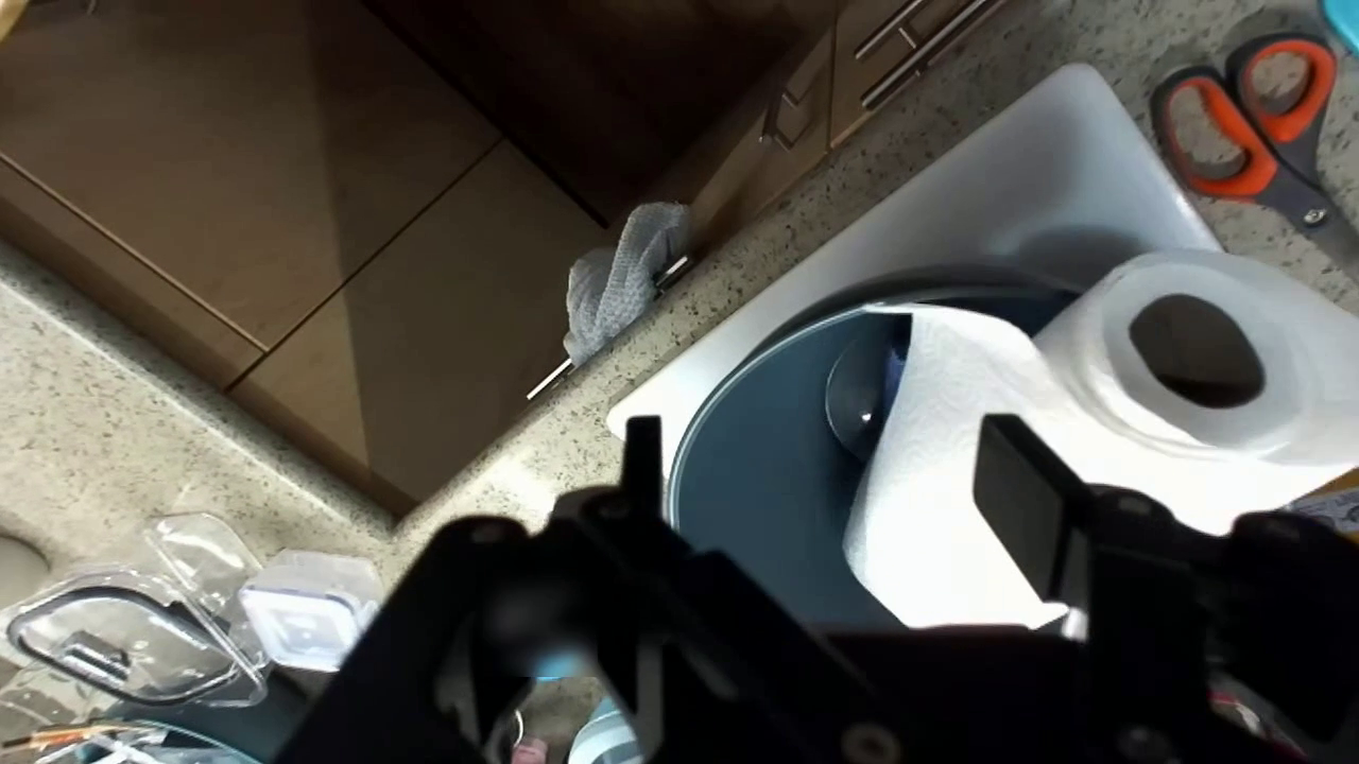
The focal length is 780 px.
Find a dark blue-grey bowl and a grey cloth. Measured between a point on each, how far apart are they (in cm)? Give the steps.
Dark blue-grey bowl: at (767, 473), depth ≈ 46.9 cm
Grey cloth: at (611, 290), depth ≈ 59.8 cm
Gap across the image ≈ 16.5 cm
Depth gap = 59.8 - 46.9 = 12.9 cm
Straight-line distance = √(gap across the image² + depth gap²) = √(16.5² + 12.9²) = 20.9 cm
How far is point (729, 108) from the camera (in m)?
1.229
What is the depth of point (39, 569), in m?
0.806
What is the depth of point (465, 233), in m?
1.041
